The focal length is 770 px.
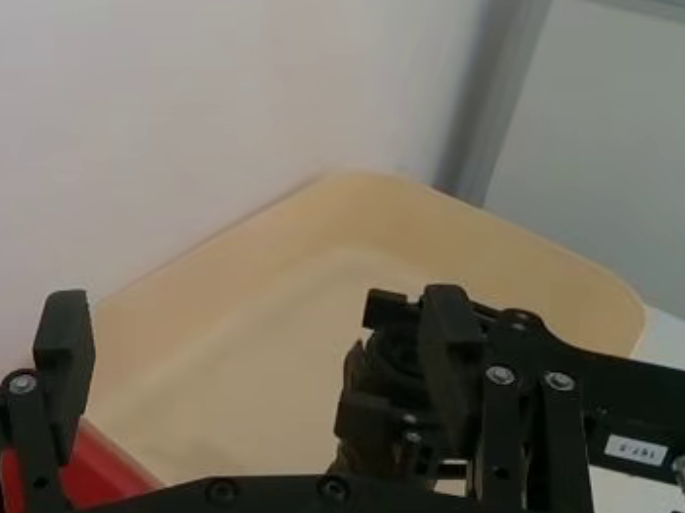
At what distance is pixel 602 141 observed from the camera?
31.18 inches

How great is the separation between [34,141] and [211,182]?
0.15 metres

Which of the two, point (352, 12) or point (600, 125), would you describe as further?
point (600, 125)

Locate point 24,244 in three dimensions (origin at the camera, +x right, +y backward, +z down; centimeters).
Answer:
(-15.4, -35.6, -0.6)

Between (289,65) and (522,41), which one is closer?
(289,65)

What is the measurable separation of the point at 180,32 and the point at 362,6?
0.658 feet

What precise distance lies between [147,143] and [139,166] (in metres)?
0.01

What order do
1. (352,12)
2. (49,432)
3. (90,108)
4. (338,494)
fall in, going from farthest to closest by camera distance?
(352,12) > (90,108) > (49,432) > (338,494)

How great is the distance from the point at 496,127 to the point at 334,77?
31.9 cm

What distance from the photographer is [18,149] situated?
1.086ft

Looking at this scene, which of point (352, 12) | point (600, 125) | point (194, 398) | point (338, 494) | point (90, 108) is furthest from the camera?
point (600, 125)

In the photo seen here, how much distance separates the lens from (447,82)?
30.42 inches

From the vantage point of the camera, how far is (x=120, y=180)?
15.82 inches

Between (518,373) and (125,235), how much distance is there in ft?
1.03

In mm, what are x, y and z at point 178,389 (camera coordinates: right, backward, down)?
(-107, -492, 86)

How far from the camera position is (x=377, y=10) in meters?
0.58

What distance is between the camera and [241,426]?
1.573 ft

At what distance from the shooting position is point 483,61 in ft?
2.77

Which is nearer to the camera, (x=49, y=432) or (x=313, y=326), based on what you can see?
(x=49, y=432)

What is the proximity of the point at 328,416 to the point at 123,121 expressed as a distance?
232mm

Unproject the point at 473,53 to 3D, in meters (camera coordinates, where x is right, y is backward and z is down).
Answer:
(0.130, -0.802, -0.205)

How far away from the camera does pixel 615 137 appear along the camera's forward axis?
30.87 inches

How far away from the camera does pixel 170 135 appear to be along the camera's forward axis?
42.5cm
